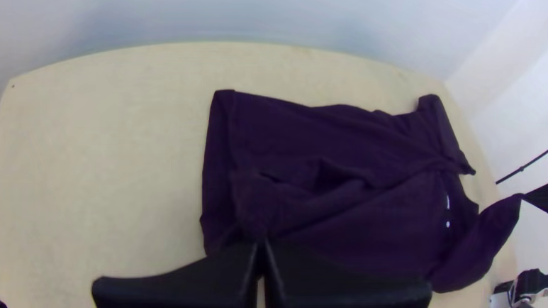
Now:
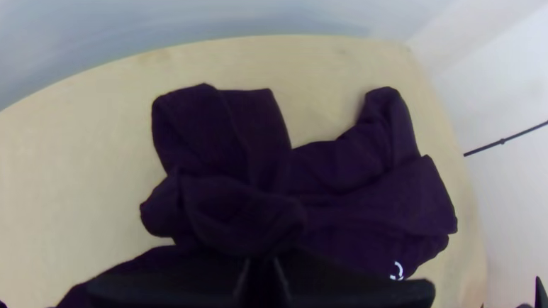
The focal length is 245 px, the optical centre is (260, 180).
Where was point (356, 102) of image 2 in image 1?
[413, 104]
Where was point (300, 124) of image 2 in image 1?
[385, 105]
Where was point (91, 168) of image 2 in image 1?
[271, 89]
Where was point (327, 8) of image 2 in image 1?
[388, 50]
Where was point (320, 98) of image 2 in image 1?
[393, 96]
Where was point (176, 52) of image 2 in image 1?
[312, 51]
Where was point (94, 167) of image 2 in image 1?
[274, 89]
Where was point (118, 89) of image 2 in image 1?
[282, 57]
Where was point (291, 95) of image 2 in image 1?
[377, 89]
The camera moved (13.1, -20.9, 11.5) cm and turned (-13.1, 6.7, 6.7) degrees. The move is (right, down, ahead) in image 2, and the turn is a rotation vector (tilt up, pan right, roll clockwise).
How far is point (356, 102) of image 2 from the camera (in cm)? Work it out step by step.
Same point in image 1: (413, 104)
Lens distortion: too large to triangulate
Depth ≈ 35.2 cm
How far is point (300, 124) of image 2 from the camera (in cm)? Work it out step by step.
Same point in image 1: (385, 105)
Lens distortion: too large to triangulate
Depth ≈ 30.4 cm
